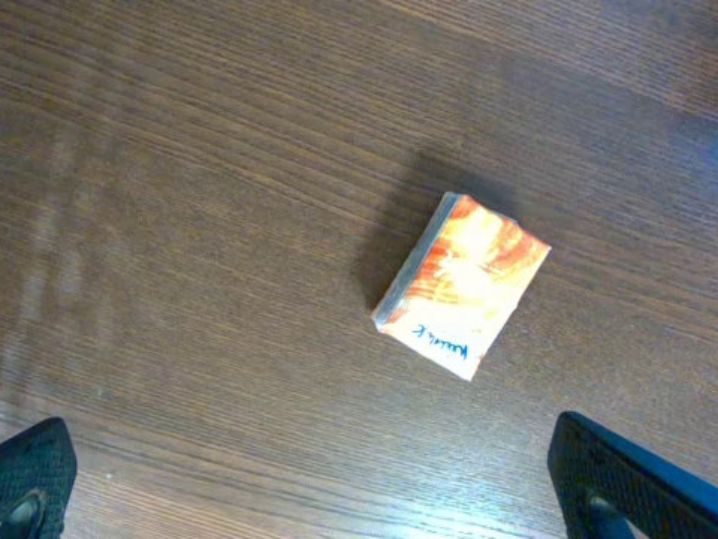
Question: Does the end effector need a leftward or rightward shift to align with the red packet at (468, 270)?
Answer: right

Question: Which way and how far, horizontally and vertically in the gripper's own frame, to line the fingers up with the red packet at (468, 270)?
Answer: 7.0 centimeters to the right, then 2.4 centimeters down

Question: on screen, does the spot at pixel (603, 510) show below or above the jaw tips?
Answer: below

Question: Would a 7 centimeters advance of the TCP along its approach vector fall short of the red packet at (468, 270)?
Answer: yes

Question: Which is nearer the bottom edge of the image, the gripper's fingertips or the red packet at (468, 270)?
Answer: the gripper's fingertips

